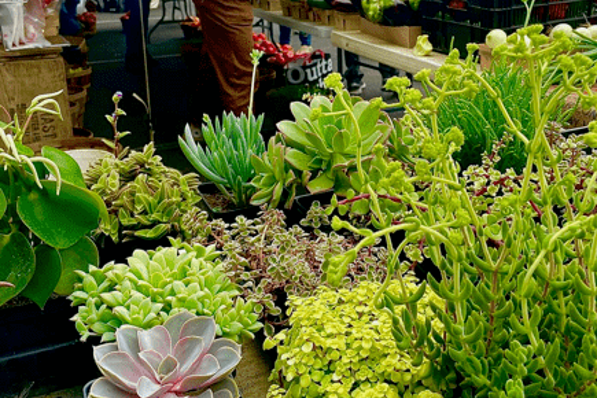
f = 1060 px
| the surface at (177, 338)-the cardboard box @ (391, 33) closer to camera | The surface at (177, 338) |
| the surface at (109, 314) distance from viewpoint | 8.7 ft |
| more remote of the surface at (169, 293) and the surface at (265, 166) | The surface at (265, 166) |
